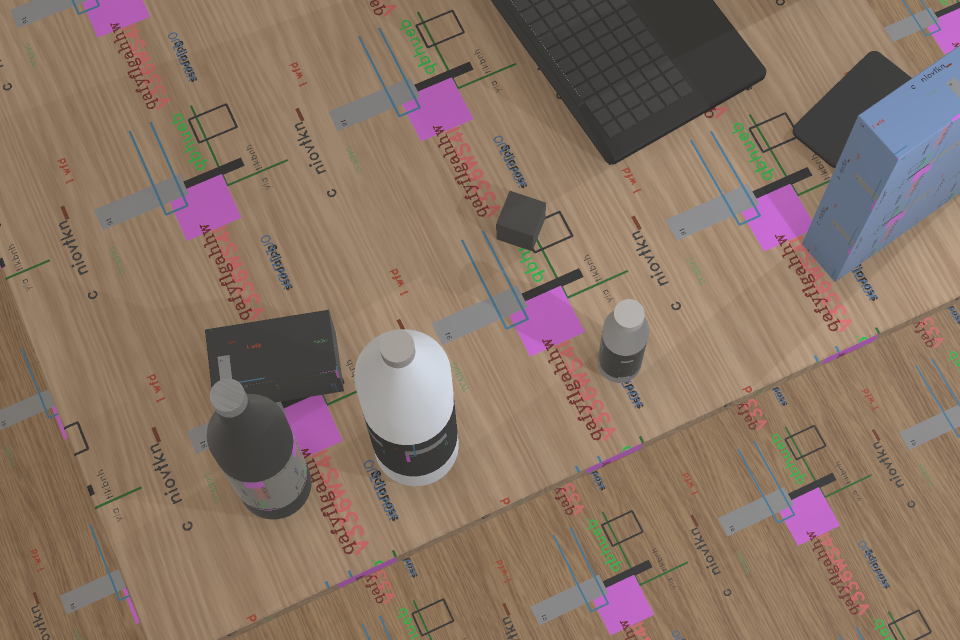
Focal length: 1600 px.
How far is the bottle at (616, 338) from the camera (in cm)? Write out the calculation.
Actual size ≈ 4.5 cm
Endpoints: (601, 336), (645, 344)
Apparent size = √((645 - 601)² + (344 - 336)²) = 45 px
Distance = focal length · actual size / apparent size = 1600 · 4.5 / 45 = 160.0 cm
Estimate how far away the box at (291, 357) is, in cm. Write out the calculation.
Actual size ≈ 13.1 cm
Endpoints: (209, 370), (337, 350)
Apparent size = √((337 - 209)² + (370 - 350)²) = 130 px
Distance = focal length · actual size / apparent size = 1600 · 13.1 / 130 = 161.2 cm
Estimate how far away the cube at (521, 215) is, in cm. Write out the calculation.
Actual size ≈ 5.4 cm
Endpoints: (512, 244), (528, 197)
Apparent size = √((528 - 512)² + (244 - 197)²) = 50 px
Distance = focal length · actual size / apparent size = 1600 · 5.4 / 50 = 172.8 cm
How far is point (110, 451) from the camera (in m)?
1.670
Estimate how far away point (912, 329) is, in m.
2.405
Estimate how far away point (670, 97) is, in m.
1.789
